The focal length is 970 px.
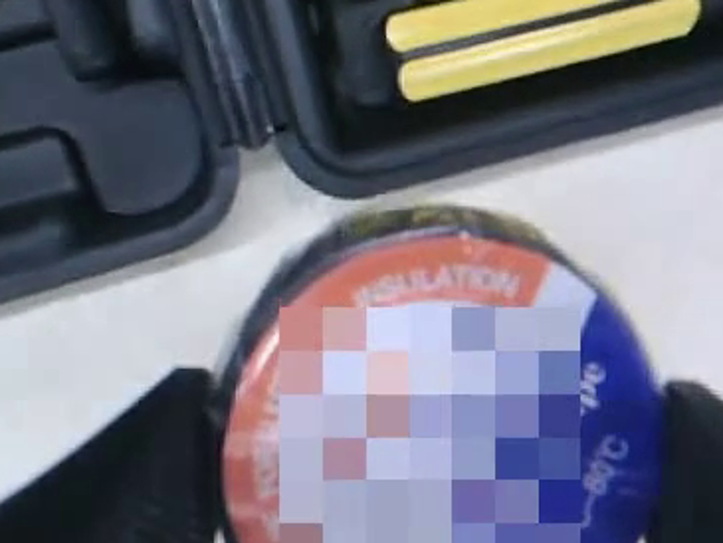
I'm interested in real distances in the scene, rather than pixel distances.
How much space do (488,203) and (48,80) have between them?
9.4 centimetres

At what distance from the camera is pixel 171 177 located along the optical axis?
19.9 cm

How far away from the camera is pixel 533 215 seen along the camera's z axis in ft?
0.704

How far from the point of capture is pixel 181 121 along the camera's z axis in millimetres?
197

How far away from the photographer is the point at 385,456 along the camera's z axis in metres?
0.111

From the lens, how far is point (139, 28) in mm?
172

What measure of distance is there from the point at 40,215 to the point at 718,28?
0.137m

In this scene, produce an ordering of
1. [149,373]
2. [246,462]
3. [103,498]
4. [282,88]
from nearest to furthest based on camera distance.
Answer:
[103,498], [246,462], [282,88], [149,373]

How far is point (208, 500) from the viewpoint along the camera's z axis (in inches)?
4.57

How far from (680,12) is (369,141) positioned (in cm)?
6.6

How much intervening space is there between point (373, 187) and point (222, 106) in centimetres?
3.2

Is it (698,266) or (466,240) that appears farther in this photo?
(698,266)

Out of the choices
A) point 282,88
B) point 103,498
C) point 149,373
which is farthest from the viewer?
point 149,373

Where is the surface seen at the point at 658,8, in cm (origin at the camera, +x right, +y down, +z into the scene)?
(5.8, -5.1, 18.6)

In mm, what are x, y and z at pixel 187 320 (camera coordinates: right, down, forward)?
(-37, 10, 211)

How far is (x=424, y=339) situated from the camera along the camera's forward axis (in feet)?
0.355

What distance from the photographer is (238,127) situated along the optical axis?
17.8 cm

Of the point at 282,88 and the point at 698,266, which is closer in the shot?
the point at 282,88

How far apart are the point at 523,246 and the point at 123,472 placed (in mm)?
47

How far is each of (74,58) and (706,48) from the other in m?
0.122

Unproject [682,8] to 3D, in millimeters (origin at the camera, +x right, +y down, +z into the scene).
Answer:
(63, -51, 187)

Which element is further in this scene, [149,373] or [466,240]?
[149,373]

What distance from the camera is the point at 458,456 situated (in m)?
0.111
